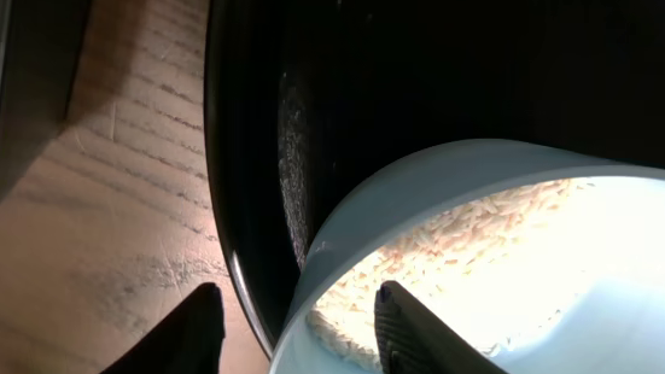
<question>Checking: how far is the shallow black bin @ (391, 50) from my camera right now?</question>
<answer>10.2 cm</answer>
<question>Please check if the fingers are aligned to the shallow black bin @ (391, 50) within 2.7 cm.</question>
<answer>No</answer>
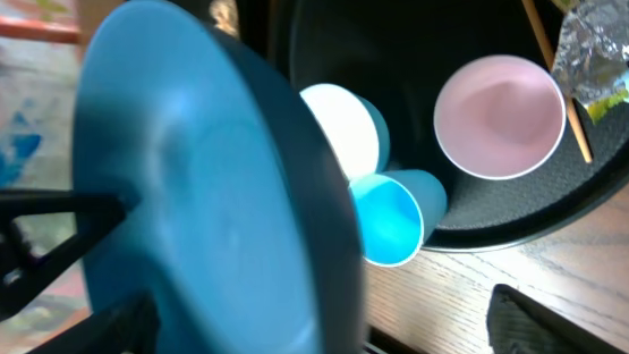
<question>Checking: how far is the foil wrapper from my camera right now?</question>
<answer>22.3 cm</answer>
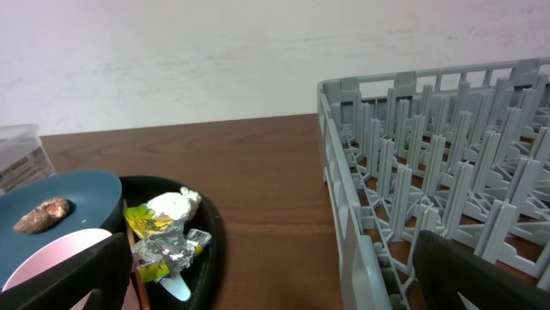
<question>Checking: how far is the pink cup from my camera right now?</question>
<answer>22.6 cm</answer>
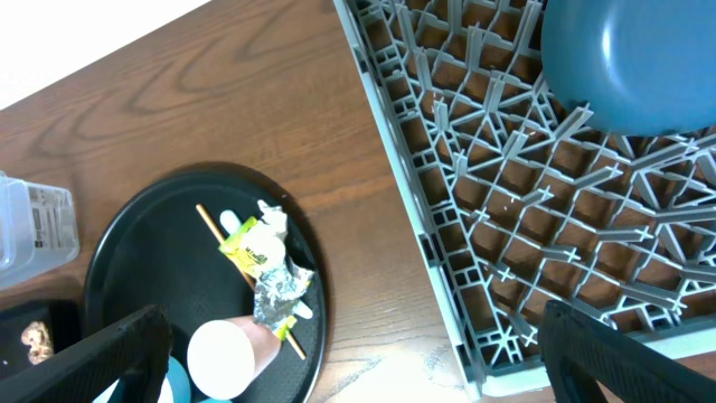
<question>Checking: how far is the thin stick @ (199, 207) from my camera right now?</question>
<answer>48.0 cm</answer>
